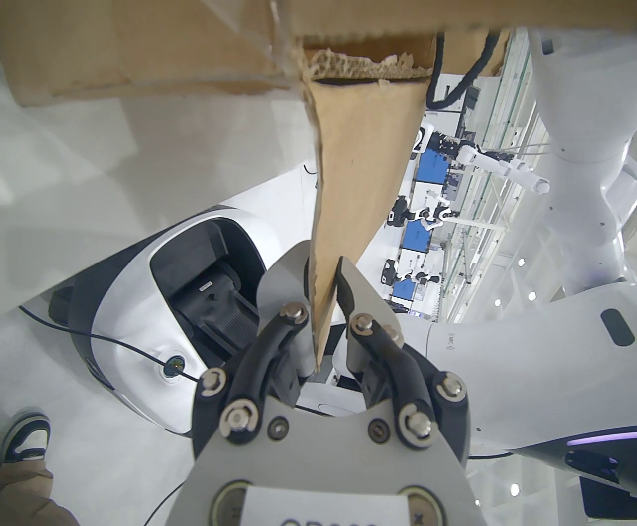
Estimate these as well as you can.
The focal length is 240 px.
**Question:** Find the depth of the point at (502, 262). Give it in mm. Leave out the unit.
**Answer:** 6017

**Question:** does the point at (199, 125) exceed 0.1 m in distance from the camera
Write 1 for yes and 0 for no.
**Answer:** 1

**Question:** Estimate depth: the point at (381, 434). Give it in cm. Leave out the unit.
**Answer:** 5.8

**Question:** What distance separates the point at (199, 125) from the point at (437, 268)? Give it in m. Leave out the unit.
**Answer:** 7.227

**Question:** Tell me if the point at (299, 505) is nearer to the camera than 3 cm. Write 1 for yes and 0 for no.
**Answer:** 0

